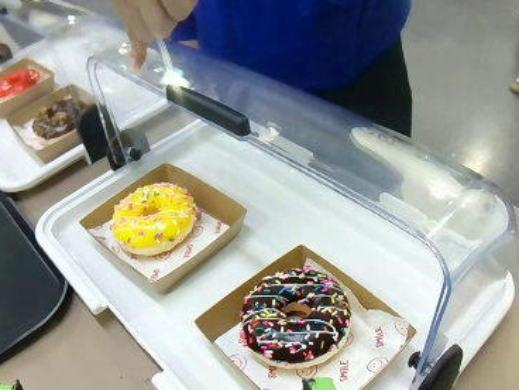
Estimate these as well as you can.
Operator: With the yellow donut at pixel (154, 219) as the goal, is the required motion of the dark sprinkled donut at pixel (295, 315) to the left or to the right in the image?
Robot: left
Operator: is the yellow donut at pixel (154, 219) down or up from the dark sprinkled donut at pixel (295, 315) in the frame
Robot: up
Operator: Would you say the dark sprinkled donut at pixel (295, 315) is narrower than 2.6 inches?
Robot: no
Operator: Does the yellow donut at pixel (154, 219) measure narrower than 6.8 inches?
Robot: yes
